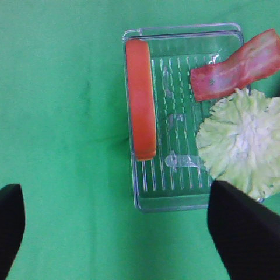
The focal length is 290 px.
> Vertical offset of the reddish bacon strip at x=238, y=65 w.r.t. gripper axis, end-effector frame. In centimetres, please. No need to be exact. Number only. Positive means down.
-2
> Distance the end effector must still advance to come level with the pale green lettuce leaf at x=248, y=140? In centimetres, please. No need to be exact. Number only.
18
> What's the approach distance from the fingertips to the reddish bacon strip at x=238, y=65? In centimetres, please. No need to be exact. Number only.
22
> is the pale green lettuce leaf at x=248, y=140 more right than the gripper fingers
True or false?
True.
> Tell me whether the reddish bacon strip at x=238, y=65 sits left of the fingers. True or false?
False.
